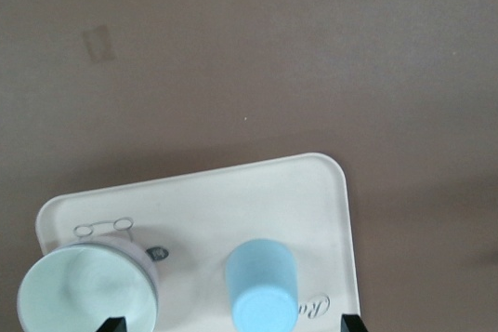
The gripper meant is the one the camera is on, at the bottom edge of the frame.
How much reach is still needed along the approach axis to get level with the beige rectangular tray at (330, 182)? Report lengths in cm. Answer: 20.2 centimetres.
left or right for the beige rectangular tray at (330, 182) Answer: Right.
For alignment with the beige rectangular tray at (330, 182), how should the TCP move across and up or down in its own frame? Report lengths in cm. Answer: Right: 8.2 centimetres, then up: 4.8 centimetres.
